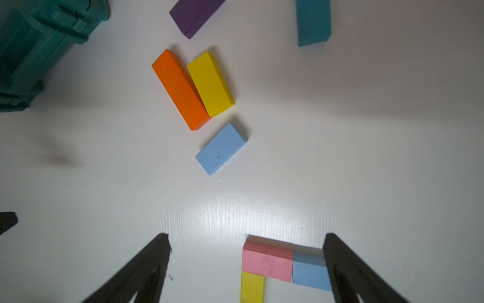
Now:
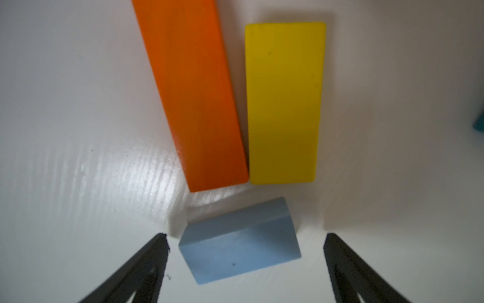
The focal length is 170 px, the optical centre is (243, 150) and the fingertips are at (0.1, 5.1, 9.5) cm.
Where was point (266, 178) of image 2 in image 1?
[214, 111]
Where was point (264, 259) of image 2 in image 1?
[230, 149]
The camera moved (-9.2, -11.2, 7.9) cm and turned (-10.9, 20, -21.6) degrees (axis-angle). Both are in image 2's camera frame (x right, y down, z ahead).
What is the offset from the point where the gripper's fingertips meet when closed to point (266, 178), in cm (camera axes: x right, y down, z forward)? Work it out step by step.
Same point in image 1: (214, 111)
Lens distortion: small
Corrected for the turn = (214, 111) rotated by (10.9, -20, 21.6) degrees = (170, 46)
Parallax in y = 46 - 178 = -132 px
Pixels from centre = 46 - 150 = -104 px
Depth = (focal length × move down - pixels from centre × move ahead) / parallax = (170 × (-11.2) - (-104) × 7.9) / (-132) = (-1904 - (-821.6)) / (-132) = -1082.4 / (-132) = 8.2 cm
Right of the camera = (x - centre x) × depth / focal length = (266 - 243) × 8.2 / 170 = 1.1 cm
Down from the camera = (y - centre y) × depth / focal length = (178 - 150) × 8.2 / 170 = 1.4 cm
From the fingertips = (right, down, depth) - fingertips = (1.1, 1.4, 8.2) - (0.1, 5.1, 9.5) = (1.0, -3.7, -1.3) cm
Between the fingers? no
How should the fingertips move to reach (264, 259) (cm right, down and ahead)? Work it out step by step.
Same point in image 1: (230, 149)
Lens distortion: small
Corrected for the turn = (230, 149) rotated by (10.9, -20, 21.6) degrees = (174, 98)
Parallax in y = 98 - 259 = -161 px
Pixels from centre = 98 - 150 = -52 px
Depth = (focal length × move down - pixels from centre × move ahead) / parallax = (170 × (-11.2) - (-52) × 7.9) / (-161) = (-1904 - (-410.8)) / (-161) = -1493.2 / (-161) = 9.3 cm
Right of the camera ≈ 1.2 cm
Down from the camera ≈ 5.6 cm
From the fingertips = (right, down, depth) - fingertips = (1.2, 5.6, 9.3) - (0.1, 5.1, 9.5) = (1.1, 0.5, -0.2) cm
Between the fingers? yes
